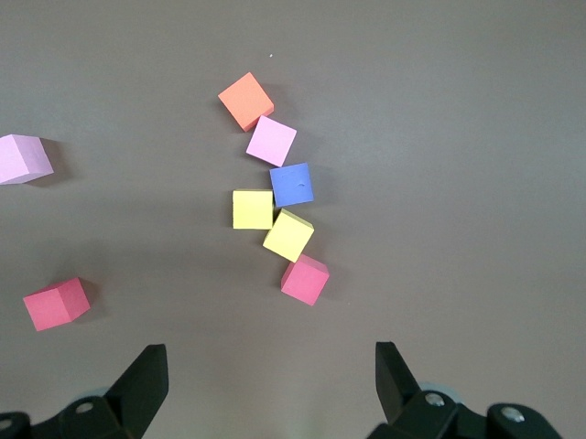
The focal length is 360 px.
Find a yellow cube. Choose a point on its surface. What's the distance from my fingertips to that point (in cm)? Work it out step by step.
Where the fingertips would meet: pixel (271, 349), depth ≈ 16.4 cm
Yellow cube: pixel (289, 233), depth ≈ 56.1 cm
Ahead = object depth - fingertip depth = 56.1 - 16.4 = 39.7 cm
Right of the fingertips ≈ 0.2 cm
Down from the fingertips ≈ -4.0 cm
Straight-line distance = √(ahead² + right² + down²) = √(39.7² + 0.2² + (-4.0)²) = 39.9 cm
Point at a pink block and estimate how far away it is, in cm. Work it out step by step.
Location: (56, 305)
Edge pixels: (49, 285), (64, 323)
Apparent size = √((64 - 49)² + (323 - 285)²) = 41 px
True size ≈ 6.6 cm
Depth = focal length · true size / apparent size = 360 · 6.6 / 41 = 58.0 cm
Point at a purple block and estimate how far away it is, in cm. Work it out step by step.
Location: (25, 164)
Edge pixels: (26, 136), (26, 182)
Apparent size = 182 - 136 = 46 px
True size ≈ 7.4 cm
Depth = focal length · true size / apparent size = 360 · 7.4 / 46 = 57.9 cm
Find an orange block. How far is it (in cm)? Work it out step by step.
Location: (244, 98)
Edge pixels: (233, 83), (259, 117)
Apparent size = √((259 - 233)² + (117 - 83)²) = 43 px
True size ≈ 6.2 cm
Depth = focal length · true size / apparent size = 360 · 6.2 / 43 = 51.9 cm
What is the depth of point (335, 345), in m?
0.652
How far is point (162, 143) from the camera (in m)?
0.593
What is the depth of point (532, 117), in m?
0.590
